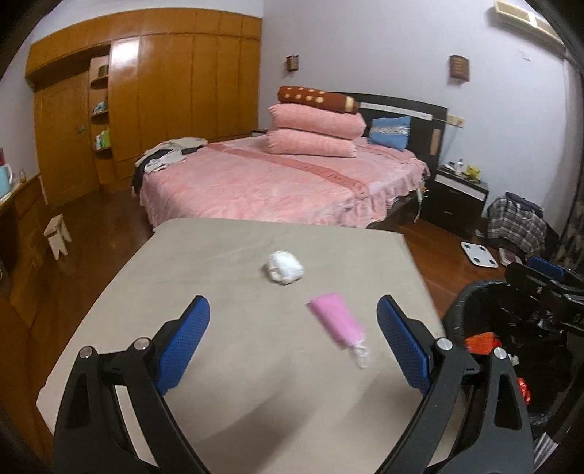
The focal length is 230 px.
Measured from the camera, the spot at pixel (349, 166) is 123 cm away.
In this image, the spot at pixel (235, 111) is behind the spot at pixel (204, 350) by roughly 274 cm.
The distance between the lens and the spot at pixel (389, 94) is 179 cm.
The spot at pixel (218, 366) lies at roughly 22 cm from the camera.
